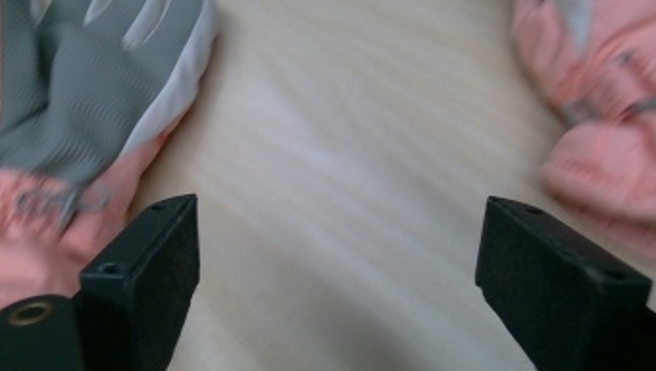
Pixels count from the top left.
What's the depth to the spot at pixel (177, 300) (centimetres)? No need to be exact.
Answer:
Roughly 8 cm from the viewpoint.
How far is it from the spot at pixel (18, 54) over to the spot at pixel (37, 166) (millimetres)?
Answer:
It comes to 50 mm.
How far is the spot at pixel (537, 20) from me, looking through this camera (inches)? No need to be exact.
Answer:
I'd say 7 in.
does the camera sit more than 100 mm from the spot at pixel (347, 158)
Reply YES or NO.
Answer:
YES
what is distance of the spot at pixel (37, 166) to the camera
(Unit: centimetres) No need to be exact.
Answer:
Around 14 cm.
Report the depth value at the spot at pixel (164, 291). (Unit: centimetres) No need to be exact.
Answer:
Looks like 8 cm.
